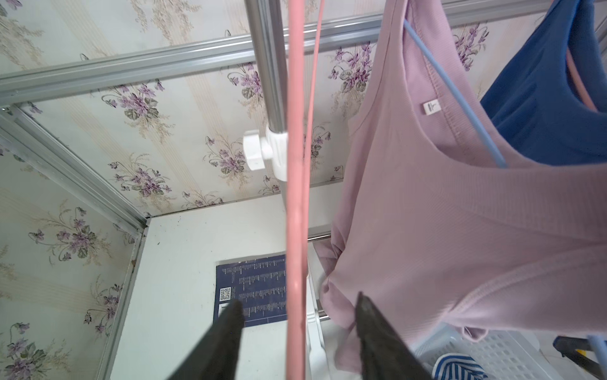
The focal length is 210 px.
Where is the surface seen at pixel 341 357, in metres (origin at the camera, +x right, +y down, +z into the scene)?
(0.077, 0.297, 0.396)

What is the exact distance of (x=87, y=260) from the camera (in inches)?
19.08

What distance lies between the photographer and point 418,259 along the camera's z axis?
0.163 metres

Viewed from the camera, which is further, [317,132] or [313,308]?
[317,132]

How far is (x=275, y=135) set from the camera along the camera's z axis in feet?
0.547

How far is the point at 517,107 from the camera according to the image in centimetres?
22.6

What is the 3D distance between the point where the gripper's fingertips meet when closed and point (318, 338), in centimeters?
36.8

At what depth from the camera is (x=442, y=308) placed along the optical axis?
0.449ft

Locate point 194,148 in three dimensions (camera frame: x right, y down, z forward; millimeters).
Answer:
(-253, -88, 511)

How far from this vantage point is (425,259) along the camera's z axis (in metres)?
0.156

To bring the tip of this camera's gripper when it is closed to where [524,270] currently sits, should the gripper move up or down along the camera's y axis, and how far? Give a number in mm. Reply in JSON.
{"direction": "up", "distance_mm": 17}

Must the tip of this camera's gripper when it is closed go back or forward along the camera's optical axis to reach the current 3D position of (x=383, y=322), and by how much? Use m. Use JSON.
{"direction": "back", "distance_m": 0.020}

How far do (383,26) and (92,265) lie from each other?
71.2 cm

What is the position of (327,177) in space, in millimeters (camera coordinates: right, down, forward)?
(86, -29, 675)

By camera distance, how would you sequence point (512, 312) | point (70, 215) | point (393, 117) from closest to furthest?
point (512, 312), point (393, 117), point (70, 215)

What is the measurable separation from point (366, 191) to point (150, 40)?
16.07 inches

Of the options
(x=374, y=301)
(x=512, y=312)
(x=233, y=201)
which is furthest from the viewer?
(x=233, y=201)

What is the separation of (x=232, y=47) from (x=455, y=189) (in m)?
0.373

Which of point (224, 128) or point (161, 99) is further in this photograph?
point (224, 128)

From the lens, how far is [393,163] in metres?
0.210

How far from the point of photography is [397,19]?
0.644 ft

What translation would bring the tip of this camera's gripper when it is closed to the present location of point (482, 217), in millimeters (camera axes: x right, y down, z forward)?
(95, -36, 16)

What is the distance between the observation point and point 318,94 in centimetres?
47.9

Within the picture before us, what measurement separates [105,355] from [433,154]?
0.722 metres

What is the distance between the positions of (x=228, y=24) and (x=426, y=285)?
43.1 cm

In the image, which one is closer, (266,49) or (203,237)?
(266,49)

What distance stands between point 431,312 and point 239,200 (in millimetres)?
589
